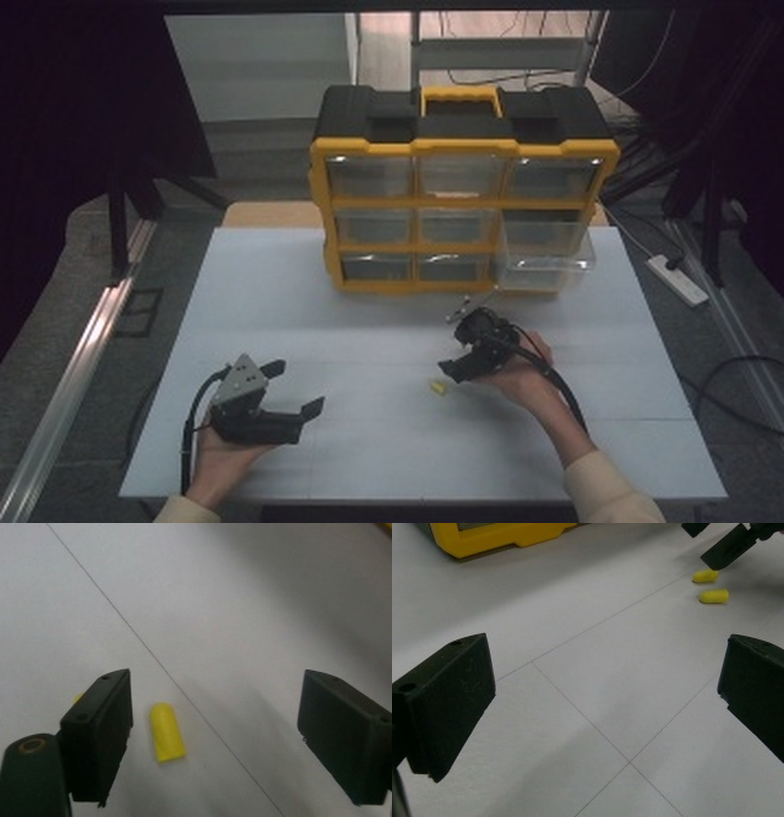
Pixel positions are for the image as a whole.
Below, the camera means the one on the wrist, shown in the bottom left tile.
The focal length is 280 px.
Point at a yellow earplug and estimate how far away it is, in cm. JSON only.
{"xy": [167, 731], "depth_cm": 11.5}
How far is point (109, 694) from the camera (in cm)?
7.9
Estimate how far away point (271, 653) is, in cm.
13.6
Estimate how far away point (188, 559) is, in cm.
14.8
